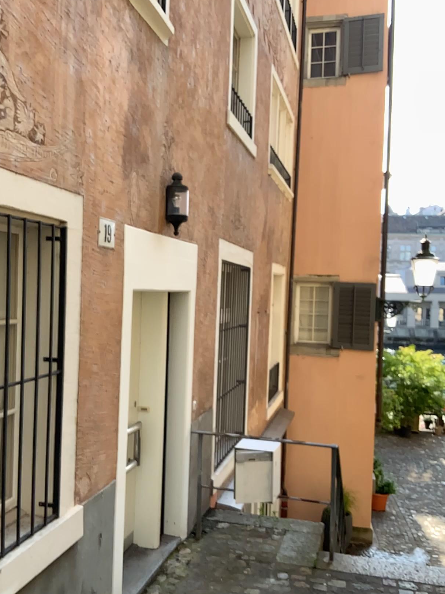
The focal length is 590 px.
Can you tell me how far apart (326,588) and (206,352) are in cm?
199

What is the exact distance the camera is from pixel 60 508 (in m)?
2.86

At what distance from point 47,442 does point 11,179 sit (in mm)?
1267

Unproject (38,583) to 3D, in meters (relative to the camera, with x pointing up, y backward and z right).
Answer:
(-1.30, -2.67, -0.84)

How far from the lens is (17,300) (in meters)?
2.82

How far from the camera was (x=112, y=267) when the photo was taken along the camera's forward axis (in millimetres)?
3303

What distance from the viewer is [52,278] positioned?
2836mm

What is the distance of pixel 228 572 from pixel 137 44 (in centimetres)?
363

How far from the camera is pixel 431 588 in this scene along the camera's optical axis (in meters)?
4.14

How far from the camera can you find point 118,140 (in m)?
3.34

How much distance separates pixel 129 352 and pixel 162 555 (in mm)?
1609

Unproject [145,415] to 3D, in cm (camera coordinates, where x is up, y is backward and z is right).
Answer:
(-92, -457, -60)

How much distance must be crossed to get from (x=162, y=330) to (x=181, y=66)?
1.98 metres

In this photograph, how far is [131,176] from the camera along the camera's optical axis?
3.53 metres

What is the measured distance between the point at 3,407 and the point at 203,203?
8.51 ft

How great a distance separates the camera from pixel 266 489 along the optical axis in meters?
4.47

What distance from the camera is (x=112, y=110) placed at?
10.7ft

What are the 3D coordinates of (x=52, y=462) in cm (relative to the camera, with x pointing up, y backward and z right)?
(-80, -284, -82)
